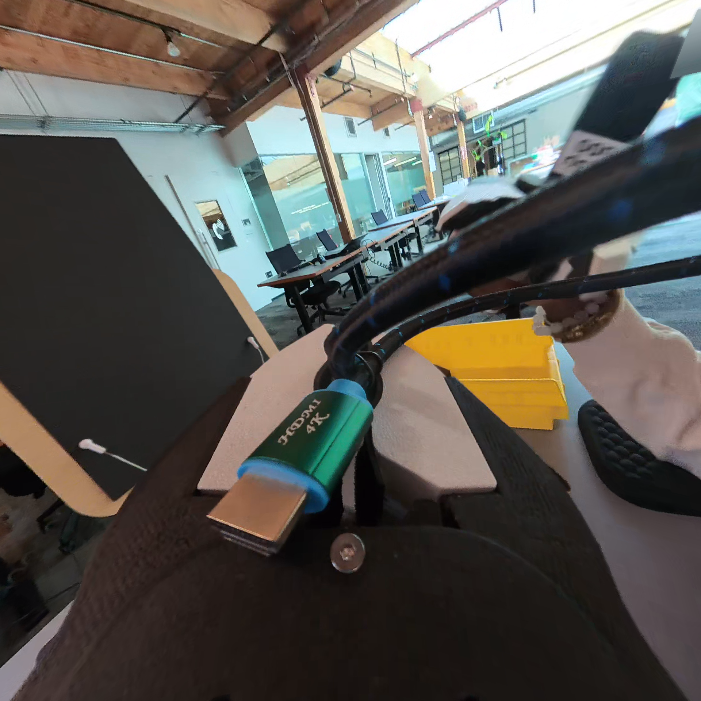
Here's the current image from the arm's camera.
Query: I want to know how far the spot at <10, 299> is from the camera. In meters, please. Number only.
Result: 0.321
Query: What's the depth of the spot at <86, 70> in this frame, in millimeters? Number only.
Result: 3122
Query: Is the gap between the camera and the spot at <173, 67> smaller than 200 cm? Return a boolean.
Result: false
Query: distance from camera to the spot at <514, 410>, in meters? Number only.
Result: 0.452
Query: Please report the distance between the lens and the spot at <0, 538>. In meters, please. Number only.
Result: 1.756
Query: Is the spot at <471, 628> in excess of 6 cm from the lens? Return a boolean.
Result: false
